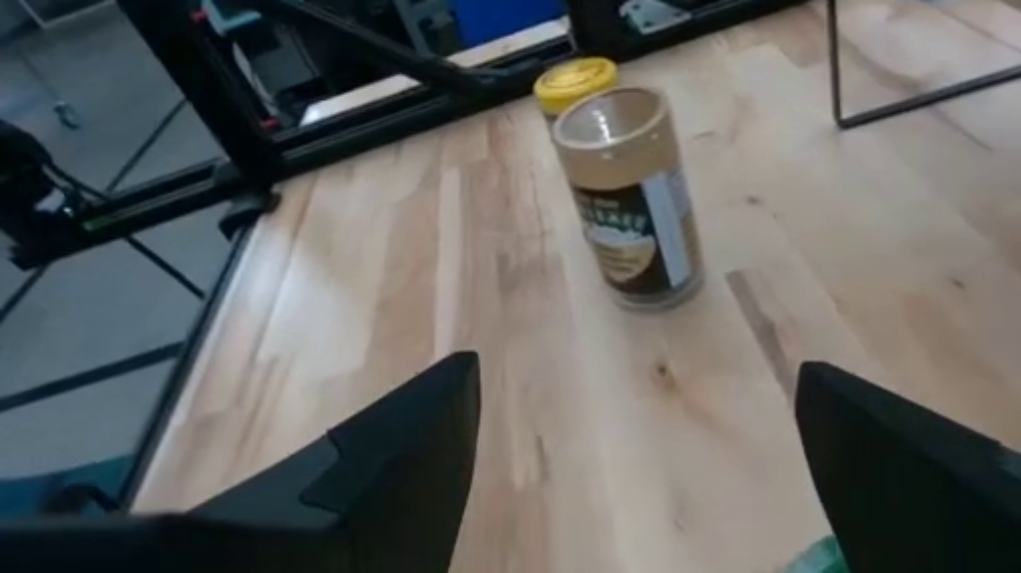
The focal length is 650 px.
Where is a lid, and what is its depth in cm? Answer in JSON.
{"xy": [581, 77], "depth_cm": 36.5}
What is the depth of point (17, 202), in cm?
63.2
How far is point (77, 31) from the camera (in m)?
4.882
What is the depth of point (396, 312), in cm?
43.6
